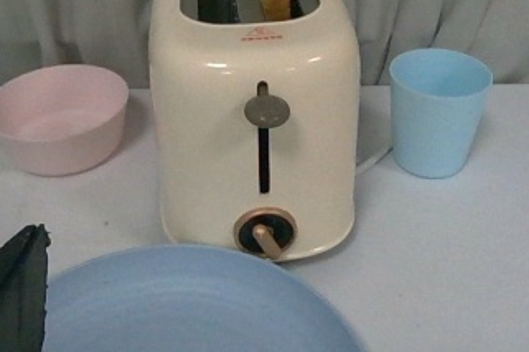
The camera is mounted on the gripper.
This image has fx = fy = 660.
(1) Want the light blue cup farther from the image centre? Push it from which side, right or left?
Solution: left
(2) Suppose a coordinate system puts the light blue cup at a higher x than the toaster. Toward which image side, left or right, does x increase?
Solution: right
